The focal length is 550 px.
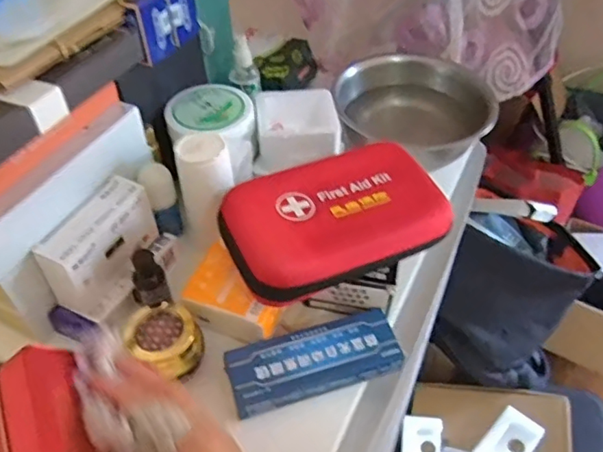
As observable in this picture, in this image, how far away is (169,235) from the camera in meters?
0.589

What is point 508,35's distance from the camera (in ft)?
3.103

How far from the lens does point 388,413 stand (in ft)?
3.838

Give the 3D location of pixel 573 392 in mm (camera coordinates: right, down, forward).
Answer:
(591, 363, 1176)

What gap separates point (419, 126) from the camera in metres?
0.770

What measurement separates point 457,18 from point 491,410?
2.661 ft

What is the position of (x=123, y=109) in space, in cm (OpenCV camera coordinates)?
(-17.3, -11.4, 54.5)

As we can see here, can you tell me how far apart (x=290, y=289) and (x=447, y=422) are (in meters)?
0.869

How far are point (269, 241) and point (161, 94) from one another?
9.61 inches

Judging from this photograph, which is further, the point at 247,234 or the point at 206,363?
the point at 206,363

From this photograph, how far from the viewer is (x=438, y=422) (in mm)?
1172

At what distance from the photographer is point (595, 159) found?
1374mm

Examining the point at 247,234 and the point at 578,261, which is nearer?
the point at 247,234

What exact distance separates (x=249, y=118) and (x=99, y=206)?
0.616ft

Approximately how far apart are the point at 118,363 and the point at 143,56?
0.313 meters

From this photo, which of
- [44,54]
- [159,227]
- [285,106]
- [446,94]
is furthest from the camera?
[446,94]

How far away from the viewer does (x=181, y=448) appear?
318 millimetres

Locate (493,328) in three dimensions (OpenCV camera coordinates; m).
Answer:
(0.399, 0.214, 1.133)

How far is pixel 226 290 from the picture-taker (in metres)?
0.507

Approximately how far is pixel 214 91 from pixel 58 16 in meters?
0.184

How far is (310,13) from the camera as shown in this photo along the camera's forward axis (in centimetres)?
66.4

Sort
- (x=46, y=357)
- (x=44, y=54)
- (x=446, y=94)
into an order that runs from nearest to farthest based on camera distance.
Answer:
(x=46, y=357), (x=44, y=54), (x=446, y=94)

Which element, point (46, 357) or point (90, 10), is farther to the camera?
point (90, 10)
